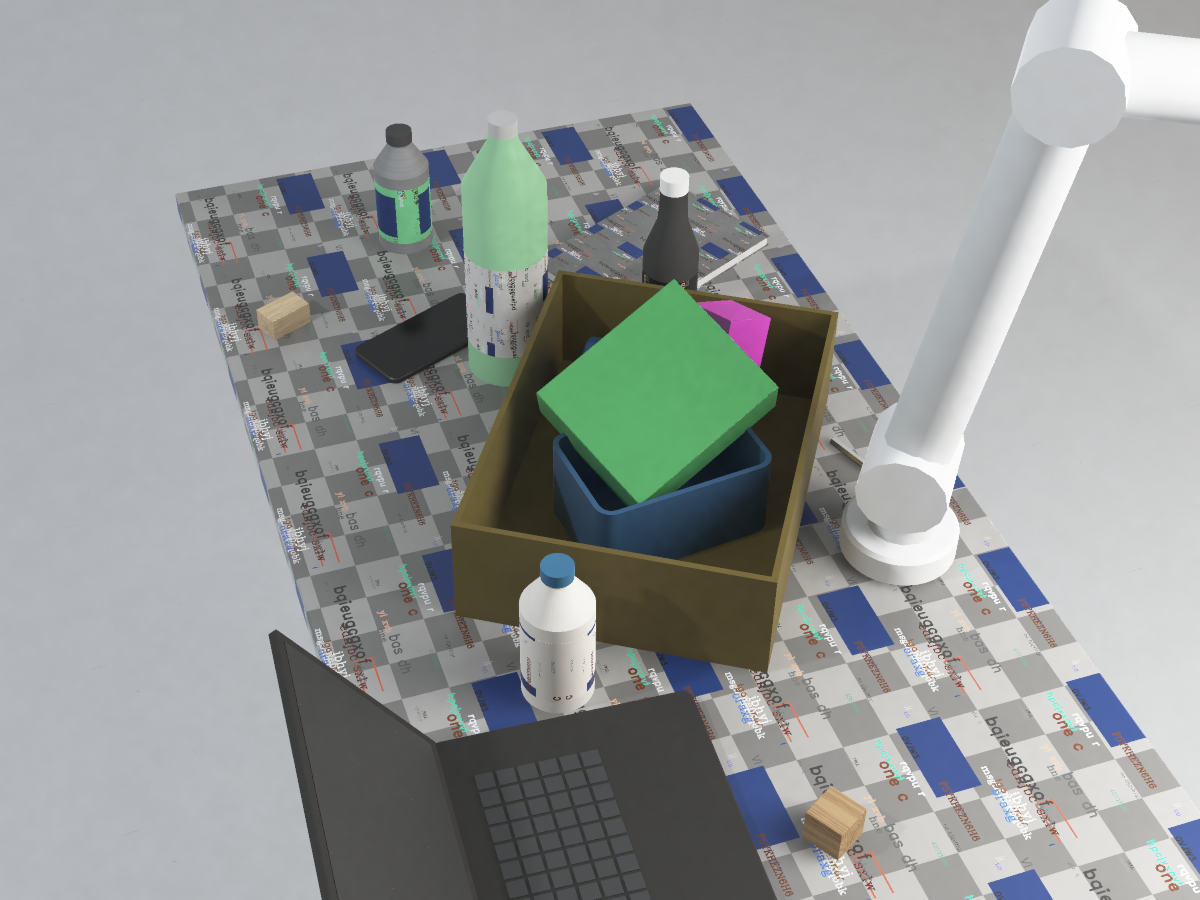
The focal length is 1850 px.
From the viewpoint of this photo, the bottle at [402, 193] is 2.1 m away.
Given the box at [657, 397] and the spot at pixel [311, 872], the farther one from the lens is the spot at pixel [311, 872].
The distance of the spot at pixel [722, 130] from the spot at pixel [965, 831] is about 2.4 m.
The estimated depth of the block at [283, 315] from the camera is 2.1 m.
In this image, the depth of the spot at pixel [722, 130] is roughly 3.8 m.
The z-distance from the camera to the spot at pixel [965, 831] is 1.6 m.
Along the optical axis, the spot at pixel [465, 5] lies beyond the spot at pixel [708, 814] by 2.6 m.
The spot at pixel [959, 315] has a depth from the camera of 1.6 m.
